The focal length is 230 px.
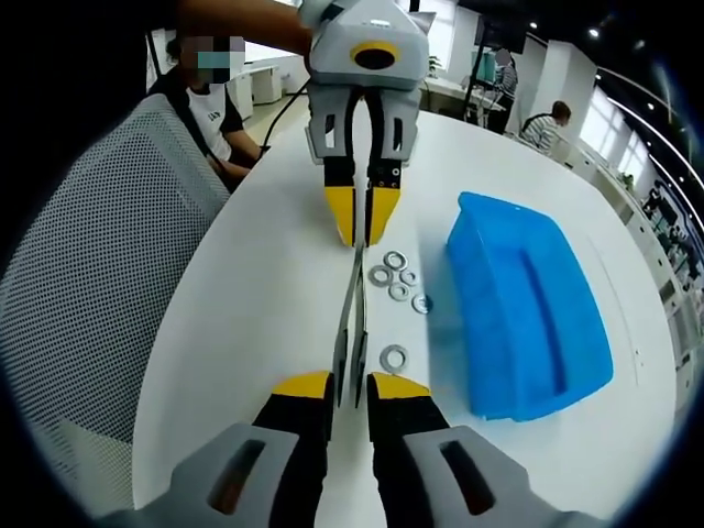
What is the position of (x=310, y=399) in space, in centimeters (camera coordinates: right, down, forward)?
(-1.6, 4.9, 7.6)

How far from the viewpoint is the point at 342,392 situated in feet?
0.404

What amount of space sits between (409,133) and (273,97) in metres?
4.280

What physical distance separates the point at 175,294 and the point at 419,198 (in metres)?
0.259

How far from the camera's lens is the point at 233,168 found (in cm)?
58.2

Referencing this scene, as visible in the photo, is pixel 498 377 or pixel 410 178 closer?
pixel 498 377

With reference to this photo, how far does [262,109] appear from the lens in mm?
2929

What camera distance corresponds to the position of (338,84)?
0.126 m

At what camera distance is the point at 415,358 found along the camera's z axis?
5.48 inches

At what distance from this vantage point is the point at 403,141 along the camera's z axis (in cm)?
14.9

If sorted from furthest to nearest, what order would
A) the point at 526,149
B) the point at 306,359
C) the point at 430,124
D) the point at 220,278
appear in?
the point at 526,149 → the point at 430,124 → the point at 220,278 → the point at 306,359

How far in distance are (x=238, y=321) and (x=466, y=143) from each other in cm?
51.0

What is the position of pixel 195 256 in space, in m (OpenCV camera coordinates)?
(-0.143, -0.011, 0.173)

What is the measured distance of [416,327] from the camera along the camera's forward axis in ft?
0.500

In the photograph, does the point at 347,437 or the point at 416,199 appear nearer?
the point at 347,437

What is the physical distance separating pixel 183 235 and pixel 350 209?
0.171 m

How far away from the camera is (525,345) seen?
0.142 metres

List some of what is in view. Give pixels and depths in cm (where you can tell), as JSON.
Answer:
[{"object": "mesh chair", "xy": [99, 253]}, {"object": "washers", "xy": [394, 275], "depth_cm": 17.7}]
